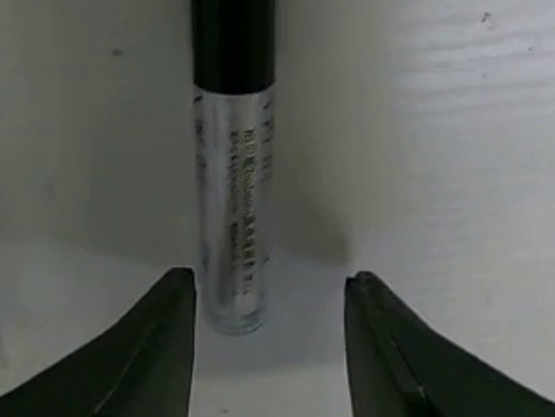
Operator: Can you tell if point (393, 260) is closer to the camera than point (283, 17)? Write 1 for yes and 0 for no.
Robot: 0
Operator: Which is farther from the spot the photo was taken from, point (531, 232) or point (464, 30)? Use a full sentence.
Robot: Of the two, point (531, 232) and point (464, 30), the farther is point (531, 232).
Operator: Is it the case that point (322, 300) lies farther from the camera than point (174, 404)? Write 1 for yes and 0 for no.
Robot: 1
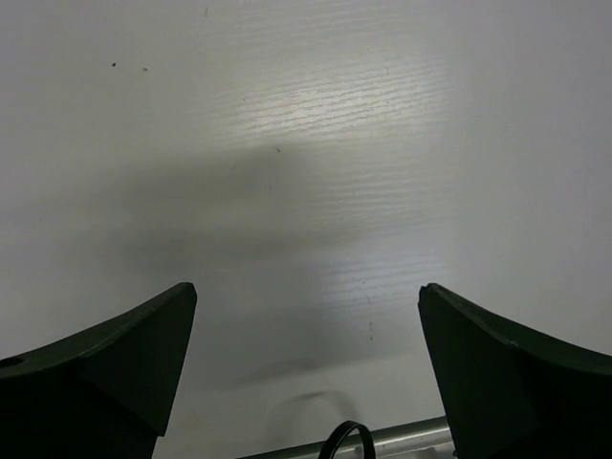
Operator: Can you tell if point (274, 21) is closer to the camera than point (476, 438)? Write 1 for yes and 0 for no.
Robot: 0
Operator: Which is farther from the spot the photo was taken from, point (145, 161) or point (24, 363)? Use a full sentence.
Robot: Of the two, point (145, 161) and point (24, 363), the farther is point (145, 161).
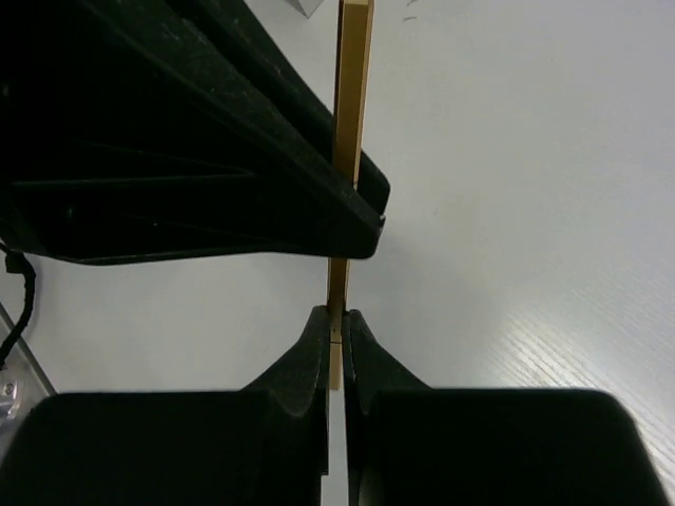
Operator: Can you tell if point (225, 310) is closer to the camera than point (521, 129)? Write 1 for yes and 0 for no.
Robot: 0
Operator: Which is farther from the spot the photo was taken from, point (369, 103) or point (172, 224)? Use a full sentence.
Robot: Of the two, point (369, 103) and point (172, 224), the farther is point (369, 103).
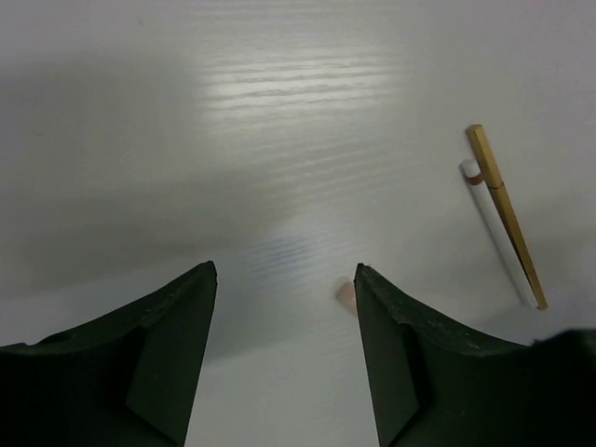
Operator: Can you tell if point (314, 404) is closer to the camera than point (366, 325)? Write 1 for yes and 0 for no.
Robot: 0
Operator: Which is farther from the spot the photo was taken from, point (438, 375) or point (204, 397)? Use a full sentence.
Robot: Of the two, point (438, 375) and point (204, 397), the farther is point (204, 397).
